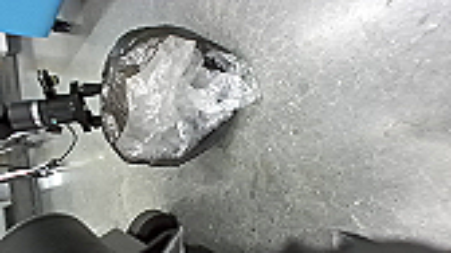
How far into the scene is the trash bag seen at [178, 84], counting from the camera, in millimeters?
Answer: I'd say 399 millimeters.
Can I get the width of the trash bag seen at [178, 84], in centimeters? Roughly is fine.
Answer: Close to 28 centimeters.
